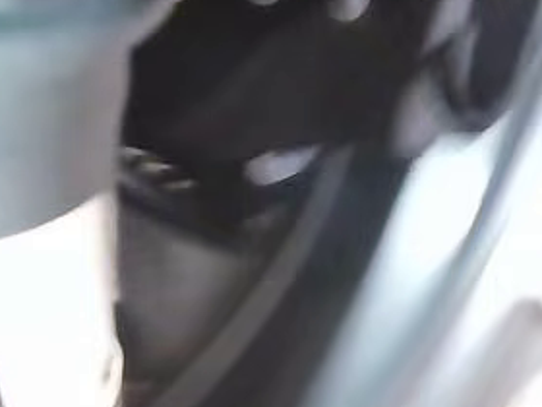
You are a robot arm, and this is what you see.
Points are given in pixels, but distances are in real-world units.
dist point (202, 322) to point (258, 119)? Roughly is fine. 4 centimetres
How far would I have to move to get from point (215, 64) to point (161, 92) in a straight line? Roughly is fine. 1 centimetre
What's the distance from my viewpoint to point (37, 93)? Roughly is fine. 4 centimetres
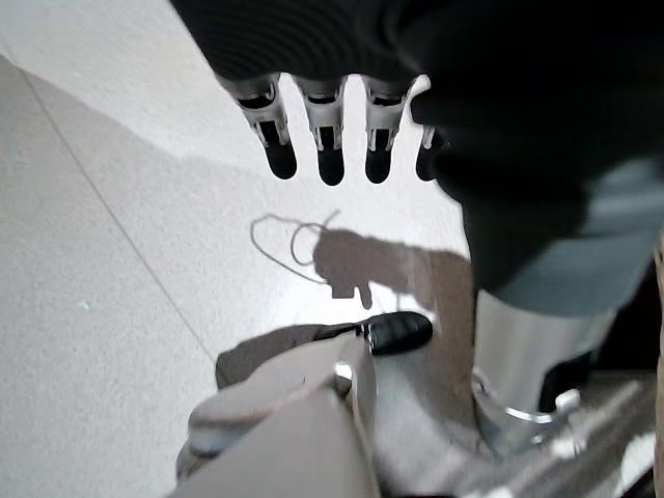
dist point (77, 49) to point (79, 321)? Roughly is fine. 54 centimetres
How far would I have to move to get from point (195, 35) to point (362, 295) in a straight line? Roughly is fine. 51 centimetres
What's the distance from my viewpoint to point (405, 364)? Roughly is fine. 54 centimetres
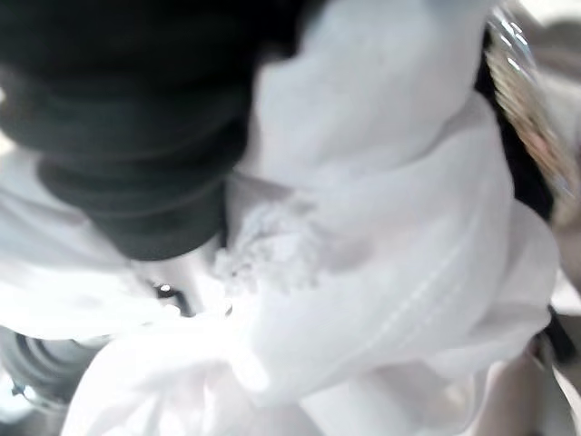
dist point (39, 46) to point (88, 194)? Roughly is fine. 3 centimetres
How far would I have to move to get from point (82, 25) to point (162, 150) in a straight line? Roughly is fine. 2 centimetres
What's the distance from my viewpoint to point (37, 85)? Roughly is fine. 4 centimetres
